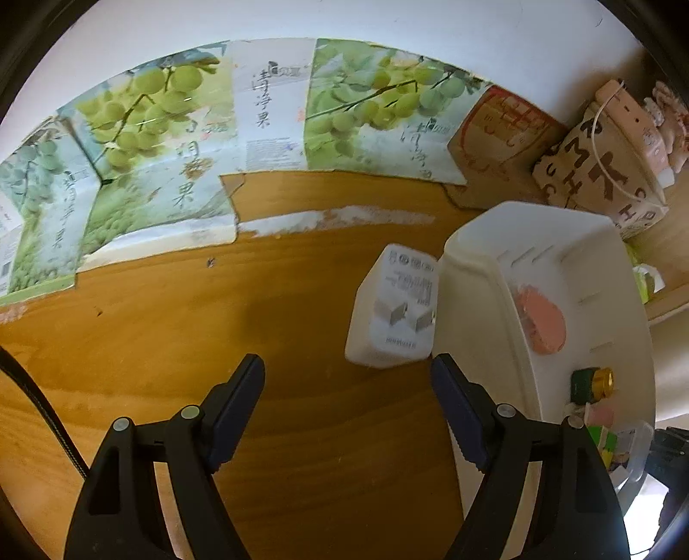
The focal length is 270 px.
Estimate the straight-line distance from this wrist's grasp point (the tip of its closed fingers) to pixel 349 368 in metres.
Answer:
0.031

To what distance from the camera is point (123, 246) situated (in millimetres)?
149

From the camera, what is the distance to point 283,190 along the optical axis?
0.636 feet

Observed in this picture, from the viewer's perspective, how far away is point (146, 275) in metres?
0.149

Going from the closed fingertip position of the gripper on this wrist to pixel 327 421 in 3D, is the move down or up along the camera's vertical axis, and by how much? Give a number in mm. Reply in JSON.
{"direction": "down", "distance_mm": 45}

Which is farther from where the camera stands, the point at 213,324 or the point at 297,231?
the point at 297,231

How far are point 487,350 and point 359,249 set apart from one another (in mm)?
113

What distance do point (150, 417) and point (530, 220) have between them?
27.2cm

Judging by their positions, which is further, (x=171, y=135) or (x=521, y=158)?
(x=521, y=158)

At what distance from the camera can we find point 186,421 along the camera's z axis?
2.52 inches

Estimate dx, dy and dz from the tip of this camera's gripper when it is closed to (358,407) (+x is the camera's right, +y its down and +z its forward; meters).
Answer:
(0.008, 0.038, 0.020)

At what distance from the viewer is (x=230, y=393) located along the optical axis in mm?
81

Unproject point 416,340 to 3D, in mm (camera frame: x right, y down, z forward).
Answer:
(32, 23, 114)

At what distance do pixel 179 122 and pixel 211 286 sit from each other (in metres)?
0.142

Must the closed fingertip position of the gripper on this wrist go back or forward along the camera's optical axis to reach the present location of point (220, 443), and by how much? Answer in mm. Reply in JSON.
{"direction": "back", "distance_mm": 67}

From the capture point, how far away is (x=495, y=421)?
0.066 meters

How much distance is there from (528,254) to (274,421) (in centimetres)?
24.3

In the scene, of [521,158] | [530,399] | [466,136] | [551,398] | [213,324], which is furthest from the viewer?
[521,158]

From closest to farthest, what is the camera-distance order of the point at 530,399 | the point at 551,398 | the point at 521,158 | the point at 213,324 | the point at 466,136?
the point at 530,399 < the point at 213,324 < the point at 551,398 < the point at 466,136 < the point at 521,158

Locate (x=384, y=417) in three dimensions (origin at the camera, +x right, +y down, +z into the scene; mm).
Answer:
(25, 81, 151)

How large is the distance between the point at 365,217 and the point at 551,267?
0.216 m

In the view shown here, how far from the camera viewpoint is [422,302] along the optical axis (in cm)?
12.0

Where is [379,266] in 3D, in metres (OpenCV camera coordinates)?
(0.017, -0.010, 0.126)

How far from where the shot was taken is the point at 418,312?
0.389ft

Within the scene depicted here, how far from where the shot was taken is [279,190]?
193 mm

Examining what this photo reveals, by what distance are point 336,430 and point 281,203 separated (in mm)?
161

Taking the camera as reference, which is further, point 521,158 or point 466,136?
point 521,158
